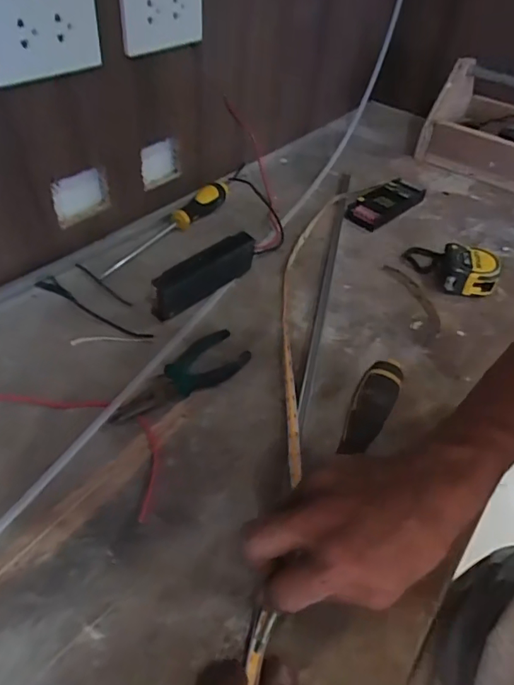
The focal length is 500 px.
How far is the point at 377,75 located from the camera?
0.993 m

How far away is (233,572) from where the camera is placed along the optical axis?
374 millimetres

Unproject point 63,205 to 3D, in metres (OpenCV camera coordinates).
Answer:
(-0.235, -0.166, 0.600)

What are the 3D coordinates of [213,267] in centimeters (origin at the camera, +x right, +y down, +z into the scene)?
(-4.9, -8.6, 56.3)

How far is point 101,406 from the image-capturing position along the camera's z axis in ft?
1.539

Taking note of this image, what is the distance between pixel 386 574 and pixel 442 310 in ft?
1.279

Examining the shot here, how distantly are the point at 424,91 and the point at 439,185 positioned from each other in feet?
1.240

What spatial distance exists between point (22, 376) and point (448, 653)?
1.443 feet

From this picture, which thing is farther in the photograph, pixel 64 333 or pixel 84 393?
pixel 64 333

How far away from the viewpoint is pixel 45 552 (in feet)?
1.230

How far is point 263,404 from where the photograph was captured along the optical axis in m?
0.483

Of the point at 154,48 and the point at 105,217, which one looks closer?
the point at 154,48

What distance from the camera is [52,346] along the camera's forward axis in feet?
1.693

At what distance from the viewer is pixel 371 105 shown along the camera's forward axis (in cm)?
107.7

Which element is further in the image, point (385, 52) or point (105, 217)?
point (385, 52)

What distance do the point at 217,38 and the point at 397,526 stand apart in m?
0.974

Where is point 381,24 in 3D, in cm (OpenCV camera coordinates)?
(20.4, -52.0, 80.4)

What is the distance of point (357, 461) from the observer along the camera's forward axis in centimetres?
34.1

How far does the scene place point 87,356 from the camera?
51.4 cm

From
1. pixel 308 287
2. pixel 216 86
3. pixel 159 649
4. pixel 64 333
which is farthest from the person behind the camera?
pixel 216 86

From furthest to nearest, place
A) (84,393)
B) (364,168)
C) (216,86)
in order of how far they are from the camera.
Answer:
1. (364,168)
2. (216,86)
3. (84,393)

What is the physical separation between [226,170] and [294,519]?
63.9cm

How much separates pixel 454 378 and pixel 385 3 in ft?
1.873
